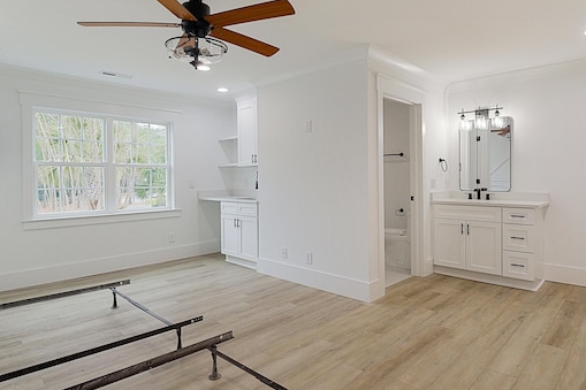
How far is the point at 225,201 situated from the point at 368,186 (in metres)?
2.55

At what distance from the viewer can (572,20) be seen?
9.13 feet

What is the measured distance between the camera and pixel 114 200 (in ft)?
16.9

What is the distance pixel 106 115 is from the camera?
5003 millimetres

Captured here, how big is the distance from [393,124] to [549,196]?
2.19 m

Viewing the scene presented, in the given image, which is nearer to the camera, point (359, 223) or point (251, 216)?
point (359, 223)

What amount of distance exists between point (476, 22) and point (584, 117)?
208 cm

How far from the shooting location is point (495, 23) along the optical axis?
9.36 ft

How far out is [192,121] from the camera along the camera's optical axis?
19.1 ft

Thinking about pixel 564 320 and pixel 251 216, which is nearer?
pixel 564 320

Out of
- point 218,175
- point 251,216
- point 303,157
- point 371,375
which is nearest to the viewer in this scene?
point 371,375

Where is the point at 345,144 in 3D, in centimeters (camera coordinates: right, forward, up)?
(56, 374, 54)

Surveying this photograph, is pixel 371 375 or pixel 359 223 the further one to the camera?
pixel 359 223

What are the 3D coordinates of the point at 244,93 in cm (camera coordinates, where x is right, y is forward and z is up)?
(-70, 524, 149)

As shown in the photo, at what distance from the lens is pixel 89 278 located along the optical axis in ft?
15.4

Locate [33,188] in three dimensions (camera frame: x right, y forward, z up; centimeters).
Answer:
(-314, 449, 9)

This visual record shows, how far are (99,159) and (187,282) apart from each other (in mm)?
2153

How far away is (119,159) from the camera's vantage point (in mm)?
5195

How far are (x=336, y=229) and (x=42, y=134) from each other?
3.85 metres

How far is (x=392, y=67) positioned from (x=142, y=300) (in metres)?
3.64

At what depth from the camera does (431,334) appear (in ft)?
9.52

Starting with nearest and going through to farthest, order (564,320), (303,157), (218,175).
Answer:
(564,320) → (303,157) → (218,175)

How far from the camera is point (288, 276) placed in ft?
14.5
